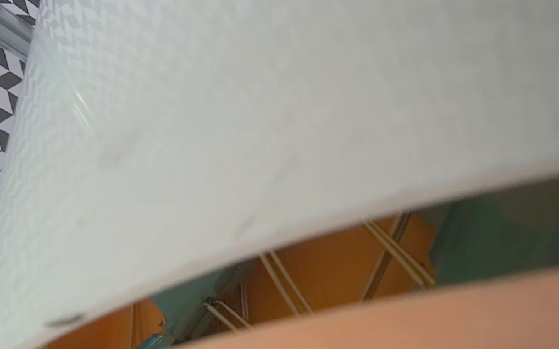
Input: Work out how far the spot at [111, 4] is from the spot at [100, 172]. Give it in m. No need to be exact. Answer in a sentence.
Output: The distance separating the spot at [111, 4] and the spot at [100, 172] is roughly 0.03 metres.
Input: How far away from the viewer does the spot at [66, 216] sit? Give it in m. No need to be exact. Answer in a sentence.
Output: Looking through the camera, the spot at [66, 216] is about 0.06 metres away.
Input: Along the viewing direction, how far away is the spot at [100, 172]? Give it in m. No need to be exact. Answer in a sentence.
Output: The camera sees the spot at [100, 172] at a depth of 0.06 metres.
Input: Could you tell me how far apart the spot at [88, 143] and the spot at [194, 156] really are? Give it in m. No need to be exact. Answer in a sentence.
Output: The distance from the spot at [88, 143] to the spot at [194, 156] is 0.02 metres.
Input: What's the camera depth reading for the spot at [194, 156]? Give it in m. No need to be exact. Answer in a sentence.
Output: In camera coordinates, the spot at [194, 156] has a depth of 0.05 metres.
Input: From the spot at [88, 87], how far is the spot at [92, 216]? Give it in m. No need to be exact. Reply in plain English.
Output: Straight-line distance, the spot at [88, 87] to the spot at [92, 216]: 0.02 metres.
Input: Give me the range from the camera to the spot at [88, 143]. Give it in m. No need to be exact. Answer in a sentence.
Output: Relative to the camera, the spot at [88, 143] sits at a depth of 0.06 metres.
